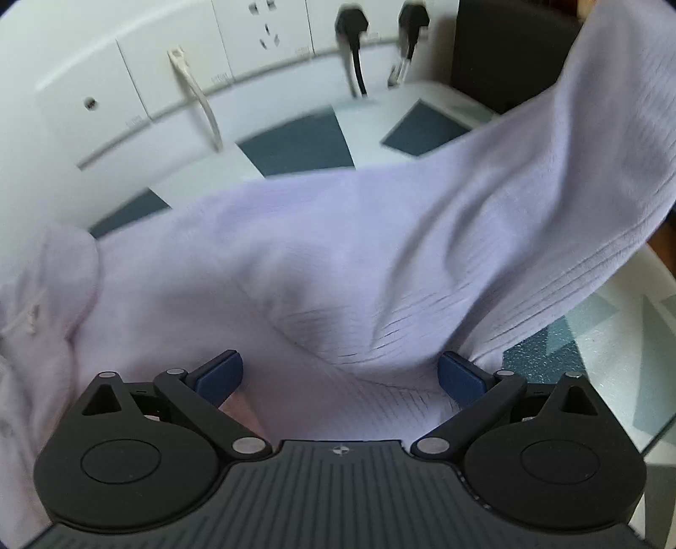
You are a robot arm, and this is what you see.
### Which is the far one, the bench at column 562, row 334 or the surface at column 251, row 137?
The surface at column 251, row 137 is further away.

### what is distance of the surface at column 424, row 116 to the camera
The depth is 25.6 cm.

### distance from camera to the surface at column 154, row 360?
It's about 14.5 cm away.

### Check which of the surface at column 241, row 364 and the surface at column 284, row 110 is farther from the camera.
The surface at column 284, row 110 is deeper.

